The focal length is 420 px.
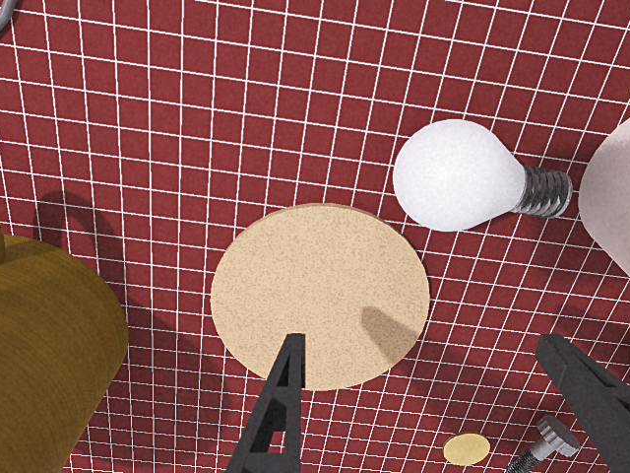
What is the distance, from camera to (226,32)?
0.14 m

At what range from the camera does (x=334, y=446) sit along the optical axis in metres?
0.23

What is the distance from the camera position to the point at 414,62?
14.8cm

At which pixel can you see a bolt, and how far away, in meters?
[545, 444], 0.213 meters

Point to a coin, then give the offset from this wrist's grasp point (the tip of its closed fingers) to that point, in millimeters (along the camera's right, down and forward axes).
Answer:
(466, 447), offset (47, 78, 94)

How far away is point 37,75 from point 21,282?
0.07 m

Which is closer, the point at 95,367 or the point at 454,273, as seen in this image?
the point at 95,367

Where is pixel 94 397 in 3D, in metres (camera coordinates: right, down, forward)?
(-0.087, 0.063, 0.164)

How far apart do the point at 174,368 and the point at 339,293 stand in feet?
0.30

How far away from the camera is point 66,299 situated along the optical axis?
0.16 metres

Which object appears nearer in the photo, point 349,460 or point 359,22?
point 359,22

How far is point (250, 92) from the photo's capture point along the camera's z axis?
5.94 inches

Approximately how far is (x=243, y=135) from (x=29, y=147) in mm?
82

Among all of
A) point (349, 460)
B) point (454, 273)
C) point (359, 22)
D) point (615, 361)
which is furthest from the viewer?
point (349, 460)

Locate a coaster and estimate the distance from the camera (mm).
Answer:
(321, 293), 182 mm

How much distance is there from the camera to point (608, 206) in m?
0.15

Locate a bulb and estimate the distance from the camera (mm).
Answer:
(471, 178), 128 mm

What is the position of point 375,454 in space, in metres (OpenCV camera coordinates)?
(0.033, 0.119, 0.232)

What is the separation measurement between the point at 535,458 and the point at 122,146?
0.793ft

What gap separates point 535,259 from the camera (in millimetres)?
182

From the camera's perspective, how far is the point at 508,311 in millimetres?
193
